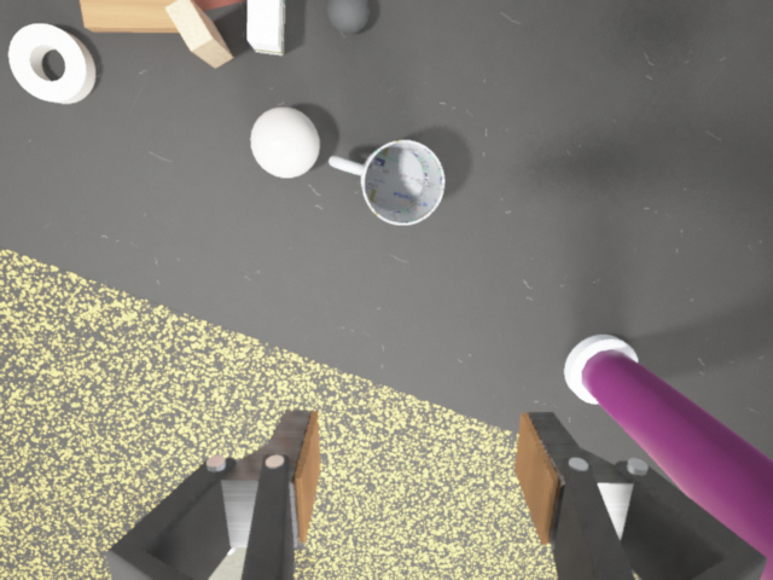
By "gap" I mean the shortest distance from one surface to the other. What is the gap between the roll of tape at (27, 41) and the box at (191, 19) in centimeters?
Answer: 10.2
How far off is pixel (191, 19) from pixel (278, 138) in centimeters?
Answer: 11.2
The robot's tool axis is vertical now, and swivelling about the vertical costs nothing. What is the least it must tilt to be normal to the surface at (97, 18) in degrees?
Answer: 0
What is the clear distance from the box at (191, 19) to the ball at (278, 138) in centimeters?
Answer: 6.3
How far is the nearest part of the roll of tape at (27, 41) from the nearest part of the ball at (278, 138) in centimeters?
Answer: 16.3
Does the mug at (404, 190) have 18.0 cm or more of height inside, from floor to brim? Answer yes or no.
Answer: no
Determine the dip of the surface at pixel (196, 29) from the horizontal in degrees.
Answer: 0
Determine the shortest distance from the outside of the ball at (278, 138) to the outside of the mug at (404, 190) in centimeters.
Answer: 1.4
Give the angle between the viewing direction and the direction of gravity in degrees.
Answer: 17
